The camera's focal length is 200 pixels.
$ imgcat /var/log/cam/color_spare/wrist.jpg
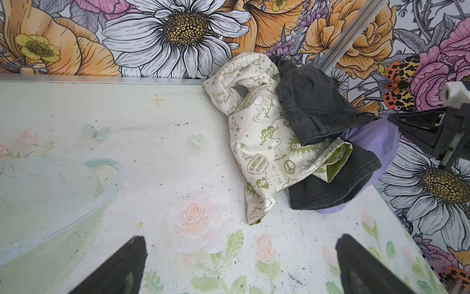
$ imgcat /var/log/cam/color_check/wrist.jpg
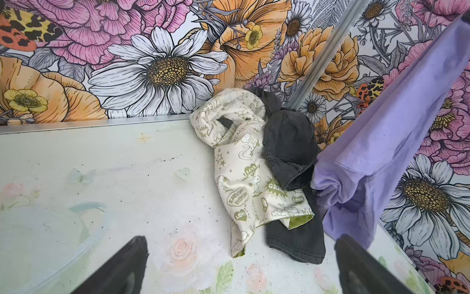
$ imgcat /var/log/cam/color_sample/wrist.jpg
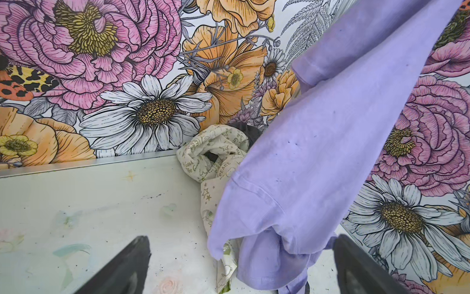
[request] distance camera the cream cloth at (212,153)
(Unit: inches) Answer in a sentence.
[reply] From the viewpoint of this photo, the cream cloth at (212,153) is 25.1 in away.
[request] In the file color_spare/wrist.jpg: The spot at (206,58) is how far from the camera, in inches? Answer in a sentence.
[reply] The camera's distance to the spot at (206,58) comes out to 22.0 in.
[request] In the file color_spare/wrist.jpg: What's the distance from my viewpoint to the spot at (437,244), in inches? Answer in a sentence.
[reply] The z-distance from the camera to the spot at (437,244) is 22.8 in.
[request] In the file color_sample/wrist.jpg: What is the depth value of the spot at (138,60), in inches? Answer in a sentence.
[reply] The camera's distance to the spot at (138,60) comes out to 18.0 in.
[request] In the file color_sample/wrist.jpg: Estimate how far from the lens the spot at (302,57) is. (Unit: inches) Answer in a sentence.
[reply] From the lens, the spot at (302,57) is about 9.0 in away.
